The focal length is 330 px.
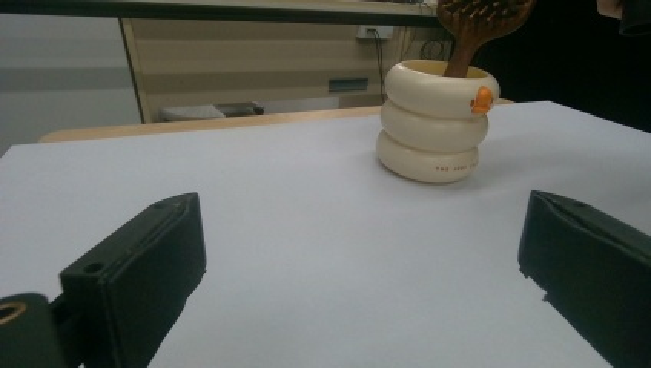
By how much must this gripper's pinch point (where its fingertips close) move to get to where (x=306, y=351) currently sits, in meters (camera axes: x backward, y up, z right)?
(-0.050, -0.075, -0.019)

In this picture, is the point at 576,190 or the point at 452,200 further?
the point at 576,190

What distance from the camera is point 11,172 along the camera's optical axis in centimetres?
28.9

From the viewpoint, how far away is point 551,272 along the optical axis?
0.263ft

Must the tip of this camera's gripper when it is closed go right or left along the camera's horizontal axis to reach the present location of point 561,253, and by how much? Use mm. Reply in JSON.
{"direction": "right", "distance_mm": 45}

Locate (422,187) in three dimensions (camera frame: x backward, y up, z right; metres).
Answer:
(-0.312, -0.003, 0.091)

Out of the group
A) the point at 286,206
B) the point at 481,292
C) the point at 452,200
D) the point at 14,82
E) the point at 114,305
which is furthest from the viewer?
the point at 14,82

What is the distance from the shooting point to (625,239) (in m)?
0.065

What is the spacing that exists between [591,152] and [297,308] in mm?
436

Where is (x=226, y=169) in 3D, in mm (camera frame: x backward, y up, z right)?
(-318, 14, -95)

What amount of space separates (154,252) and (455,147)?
0.278 m

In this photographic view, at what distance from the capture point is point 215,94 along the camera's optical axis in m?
1.385

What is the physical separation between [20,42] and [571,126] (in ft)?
4.791

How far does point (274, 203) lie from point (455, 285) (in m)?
0.148

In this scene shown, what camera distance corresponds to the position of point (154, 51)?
1214mm

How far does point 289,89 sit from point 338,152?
121.6cm

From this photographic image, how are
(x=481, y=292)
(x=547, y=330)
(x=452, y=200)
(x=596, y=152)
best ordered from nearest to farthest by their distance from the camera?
(x=547, y=330)
(x=481, y=292)
(x=452, y=200)
(x=596, y=152)

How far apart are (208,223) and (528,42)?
1.238 metres

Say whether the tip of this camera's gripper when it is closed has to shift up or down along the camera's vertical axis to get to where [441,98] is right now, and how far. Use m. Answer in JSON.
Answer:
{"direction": "up", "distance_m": 0.078}

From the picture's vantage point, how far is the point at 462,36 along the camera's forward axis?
295mm

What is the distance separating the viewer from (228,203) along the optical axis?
0.885 ft

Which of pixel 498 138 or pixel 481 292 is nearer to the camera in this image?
pixel 481 292

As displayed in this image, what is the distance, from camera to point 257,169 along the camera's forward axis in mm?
323

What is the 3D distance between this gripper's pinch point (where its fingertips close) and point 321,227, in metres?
0.140

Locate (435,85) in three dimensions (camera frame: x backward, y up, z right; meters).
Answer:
(-0.275, 0.082, 0.090)

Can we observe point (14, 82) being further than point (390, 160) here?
Yes

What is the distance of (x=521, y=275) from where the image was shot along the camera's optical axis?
22.0 centimetres
